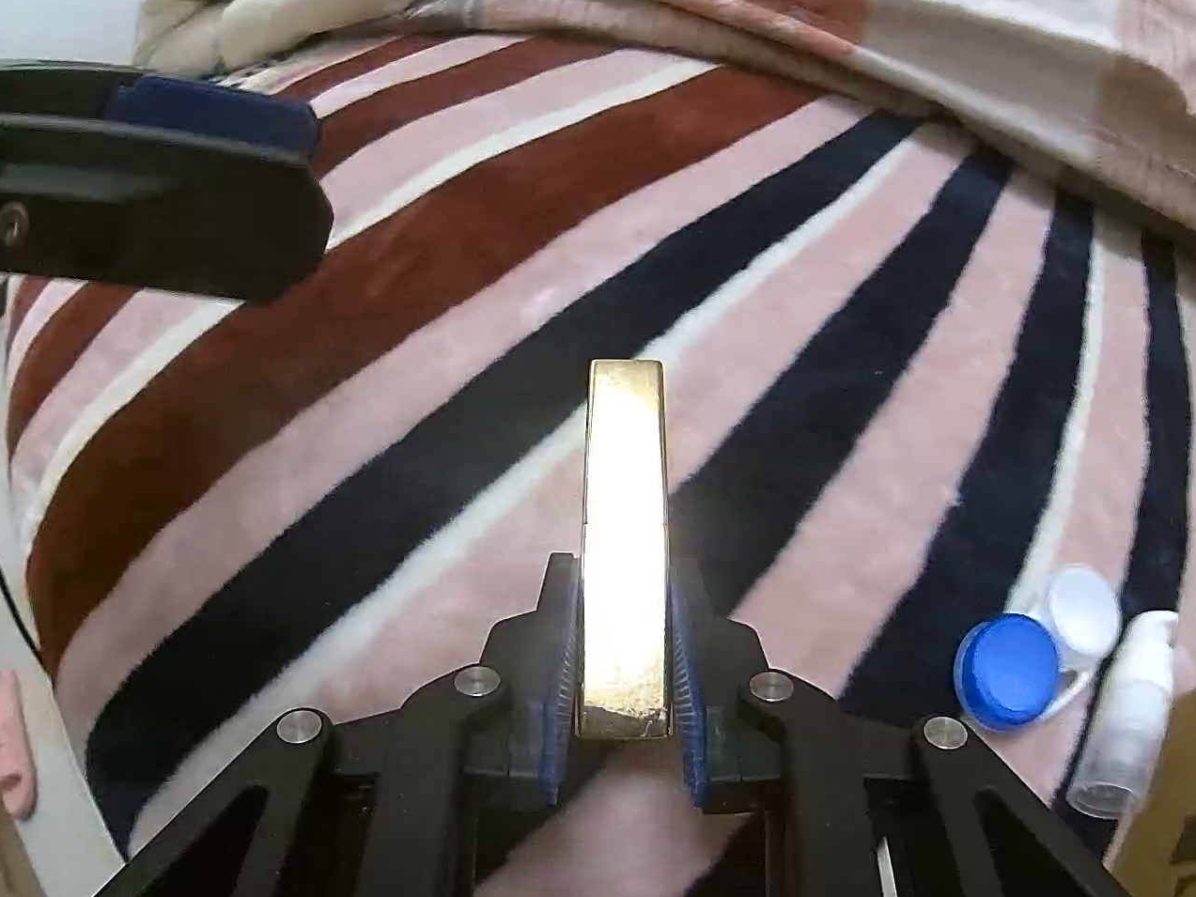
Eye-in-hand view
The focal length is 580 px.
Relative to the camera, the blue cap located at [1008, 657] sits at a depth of eleven centimetres.
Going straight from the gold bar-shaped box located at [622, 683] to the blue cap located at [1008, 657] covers ten centimetres.
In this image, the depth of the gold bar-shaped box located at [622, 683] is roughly ten centimetres.
